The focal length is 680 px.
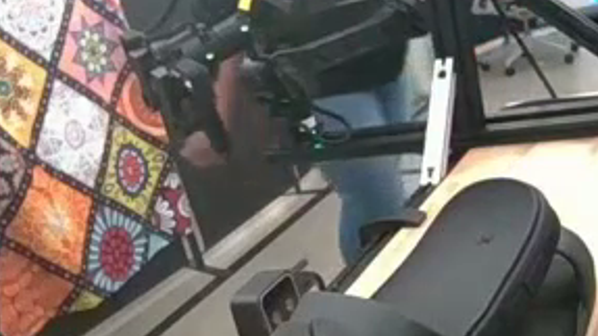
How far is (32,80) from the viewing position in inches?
92.11

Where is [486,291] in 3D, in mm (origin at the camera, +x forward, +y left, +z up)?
(343, -94, -62)

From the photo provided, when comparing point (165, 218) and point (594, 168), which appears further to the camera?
point (165, 218)

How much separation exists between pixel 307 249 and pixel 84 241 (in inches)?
40.68

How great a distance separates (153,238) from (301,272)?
2410mm

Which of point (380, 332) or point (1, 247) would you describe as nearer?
point (380, 332)

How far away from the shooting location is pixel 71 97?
97.40 inches

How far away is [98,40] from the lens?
260.1 centimetres

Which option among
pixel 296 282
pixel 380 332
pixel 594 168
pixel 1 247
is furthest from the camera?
pixel 1 247

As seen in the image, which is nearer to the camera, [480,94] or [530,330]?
[530,330]

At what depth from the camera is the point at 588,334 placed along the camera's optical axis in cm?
41.3

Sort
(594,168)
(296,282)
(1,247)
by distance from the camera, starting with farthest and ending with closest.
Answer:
(1,247) > (594,168) > (296,282)

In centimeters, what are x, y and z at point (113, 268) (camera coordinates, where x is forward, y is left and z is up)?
(263.4, 74.5, -40.0)

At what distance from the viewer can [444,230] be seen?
1.321ft

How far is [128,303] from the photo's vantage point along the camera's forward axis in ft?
8.82

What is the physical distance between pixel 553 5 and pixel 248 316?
1.612ft

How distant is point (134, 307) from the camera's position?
8.913ft

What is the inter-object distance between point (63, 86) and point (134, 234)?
0.67m

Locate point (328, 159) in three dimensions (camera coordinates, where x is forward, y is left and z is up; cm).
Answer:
(93.5, -3.8, 1.0)

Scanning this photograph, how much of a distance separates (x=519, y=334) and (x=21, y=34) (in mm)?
2284

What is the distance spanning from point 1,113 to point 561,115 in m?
1.94

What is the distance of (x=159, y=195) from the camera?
2.85 meters

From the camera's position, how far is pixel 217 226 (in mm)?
3198
